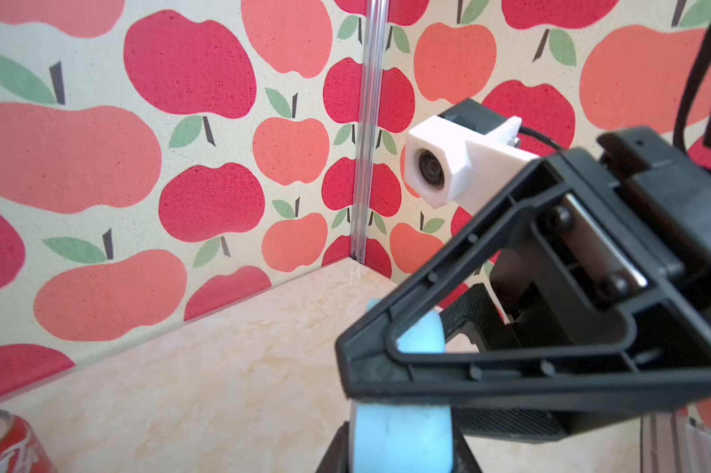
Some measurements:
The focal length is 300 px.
Prompt: How far away from the fingertips is the light blue case at [401, 469]?
Response: Approximately 22 mm

